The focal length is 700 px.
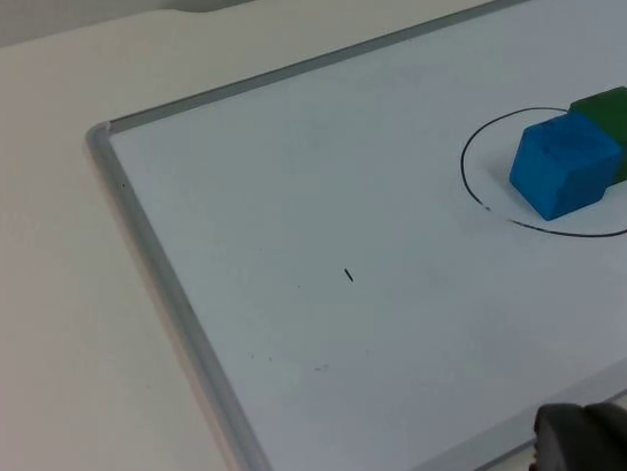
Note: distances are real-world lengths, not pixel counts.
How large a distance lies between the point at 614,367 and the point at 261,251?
0.242 meters

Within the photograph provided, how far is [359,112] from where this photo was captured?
609 millimetres

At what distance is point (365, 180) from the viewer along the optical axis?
1.806 ft

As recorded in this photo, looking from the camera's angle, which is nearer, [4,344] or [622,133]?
[4,344]

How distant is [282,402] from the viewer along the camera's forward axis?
1.379 ft

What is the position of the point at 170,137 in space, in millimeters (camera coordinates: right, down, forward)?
(-119, -81, 590)

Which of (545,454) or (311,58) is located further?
(311,58)

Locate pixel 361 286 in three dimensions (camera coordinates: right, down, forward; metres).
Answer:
(0.033, 0.035, 0.480)

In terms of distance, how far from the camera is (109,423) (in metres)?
0.413

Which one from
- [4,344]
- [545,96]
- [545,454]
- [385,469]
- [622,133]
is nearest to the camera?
[545,454]

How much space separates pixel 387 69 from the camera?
2.134 ft

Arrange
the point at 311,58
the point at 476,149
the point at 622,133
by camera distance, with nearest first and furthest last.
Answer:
the point at 622,133, the point at 476,149, the point at 311,58

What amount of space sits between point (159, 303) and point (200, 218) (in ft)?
0.266

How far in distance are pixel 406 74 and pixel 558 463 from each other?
1.880ft

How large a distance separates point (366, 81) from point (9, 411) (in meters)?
0.399

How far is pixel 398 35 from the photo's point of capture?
0.686 metres

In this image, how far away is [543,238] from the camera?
1.660ft

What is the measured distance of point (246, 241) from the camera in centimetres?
51.0

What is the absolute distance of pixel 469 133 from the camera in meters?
0.587

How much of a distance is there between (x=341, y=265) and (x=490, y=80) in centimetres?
25.3

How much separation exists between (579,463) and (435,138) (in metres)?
0.503

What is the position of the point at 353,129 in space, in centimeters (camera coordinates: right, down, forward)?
(3.4, -8.8, 59.3)

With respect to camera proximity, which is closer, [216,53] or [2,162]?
[2,162]
